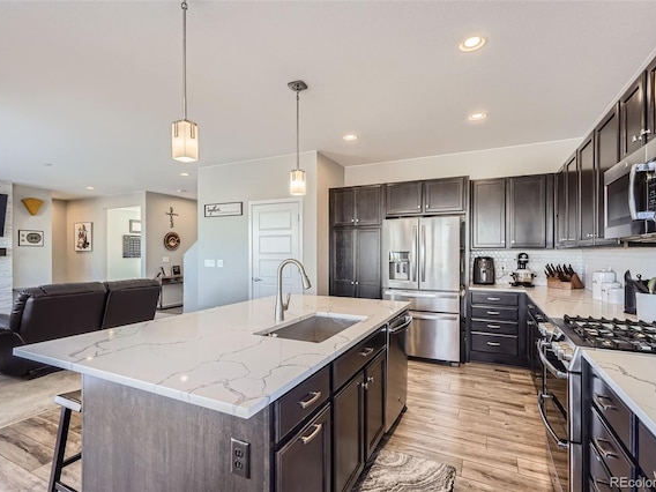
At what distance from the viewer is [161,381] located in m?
1.17

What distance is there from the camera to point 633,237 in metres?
1.86

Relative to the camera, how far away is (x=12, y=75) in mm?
2521

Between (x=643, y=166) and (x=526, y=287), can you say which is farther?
(x=526, y=287)

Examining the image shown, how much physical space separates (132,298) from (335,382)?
11.3 feet

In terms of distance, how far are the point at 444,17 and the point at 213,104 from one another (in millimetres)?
2057

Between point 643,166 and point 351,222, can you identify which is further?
point 351,222

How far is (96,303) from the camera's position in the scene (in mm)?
3694

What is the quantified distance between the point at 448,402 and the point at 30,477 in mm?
3127

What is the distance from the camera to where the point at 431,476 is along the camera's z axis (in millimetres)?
2123

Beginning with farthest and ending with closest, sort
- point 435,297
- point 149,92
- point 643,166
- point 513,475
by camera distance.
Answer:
point 435,297 > point 149,92 > point 513,475 > point 643,166

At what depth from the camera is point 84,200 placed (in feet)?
28.5

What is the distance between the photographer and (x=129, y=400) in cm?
135

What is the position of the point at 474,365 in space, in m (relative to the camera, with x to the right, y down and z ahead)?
(1.76, 1.44, 4.20)

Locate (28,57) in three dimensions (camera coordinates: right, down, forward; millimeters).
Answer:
(-2063, -1299, 2278)

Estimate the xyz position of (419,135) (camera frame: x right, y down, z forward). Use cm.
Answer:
(107, -129, 406)

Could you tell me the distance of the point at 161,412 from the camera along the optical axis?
50.3 inches

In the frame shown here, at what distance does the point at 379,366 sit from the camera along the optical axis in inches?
88.0

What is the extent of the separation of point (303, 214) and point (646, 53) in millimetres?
3539

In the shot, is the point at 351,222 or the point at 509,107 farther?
the point at 351,222

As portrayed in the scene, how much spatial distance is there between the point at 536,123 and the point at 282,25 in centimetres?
300

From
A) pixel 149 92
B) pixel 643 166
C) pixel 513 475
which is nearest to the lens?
pixel 643 166

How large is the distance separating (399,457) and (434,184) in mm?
3212
